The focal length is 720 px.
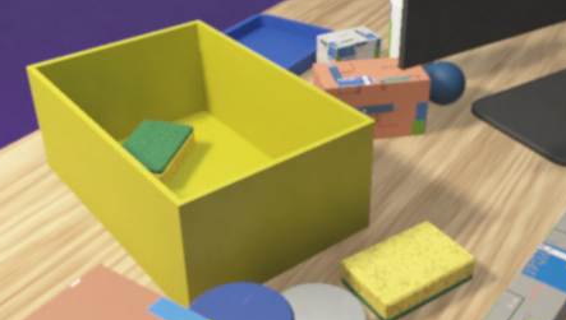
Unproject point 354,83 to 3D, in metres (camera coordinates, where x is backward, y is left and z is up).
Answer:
(-0.803, -0.080, 0.086)

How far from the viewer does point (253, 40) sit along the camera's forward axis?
42.62 inches

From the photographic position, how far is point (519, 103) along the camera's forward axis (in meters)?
0.890

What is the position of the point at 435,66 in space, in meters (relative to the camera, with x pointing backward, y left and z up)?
(-0.884, -0.189, 0.116)

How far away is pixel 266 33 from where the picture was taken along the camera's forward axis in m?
1.102

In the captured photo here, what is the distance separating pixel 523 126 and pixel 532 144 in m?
0.038

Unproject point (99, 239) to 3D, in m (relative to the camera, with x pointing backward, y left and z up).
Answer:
(-0.705, 0.173, -0.074)

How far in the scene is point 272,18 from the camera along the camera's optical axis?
1.107 m

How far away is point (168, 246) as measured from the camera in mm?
592

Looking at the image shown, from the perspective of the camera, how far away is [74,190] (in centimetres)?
76.0

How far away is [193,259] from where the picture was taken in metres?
0.579

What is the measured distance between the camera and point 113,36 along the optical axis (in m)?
2.834

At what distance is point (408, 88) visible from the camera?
0.812 metres
